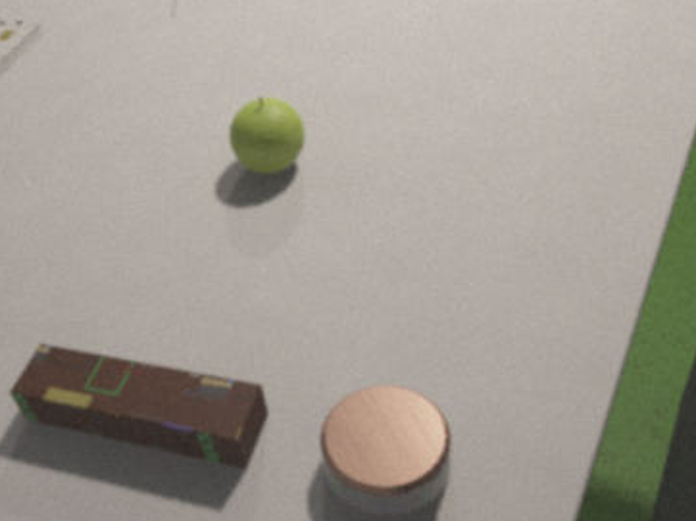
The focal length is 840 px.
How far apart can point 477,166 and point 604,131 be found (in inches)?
4.79

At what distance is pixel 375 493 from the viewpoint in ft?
1.716

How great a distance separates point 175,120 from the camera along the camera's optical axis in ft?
2.915

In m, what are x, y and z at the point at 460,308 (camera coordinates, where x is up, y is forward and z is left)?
(-0.038, 0.668, -0.087)

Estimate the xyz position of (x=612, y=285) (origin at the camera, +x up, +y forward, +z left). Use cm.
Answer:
(-2.0, 67.2, -20.2)

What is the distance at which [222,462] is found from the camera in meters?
0.580

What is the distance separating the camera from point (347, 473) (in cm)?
53.0

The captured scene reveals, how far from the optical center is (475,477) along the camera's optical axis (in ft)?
1.843

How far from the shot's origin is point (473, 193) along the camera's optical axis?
0.762m

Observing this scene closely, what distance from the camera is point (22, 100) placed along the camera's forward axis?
0.948 metres

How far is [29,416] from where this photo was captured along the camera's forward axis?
2.016 feet

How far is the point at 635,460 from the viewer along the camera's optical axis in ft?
5.036

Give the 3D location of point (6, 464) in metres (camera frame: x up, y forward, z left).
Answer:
(-0.151, 0.594, 0.252)
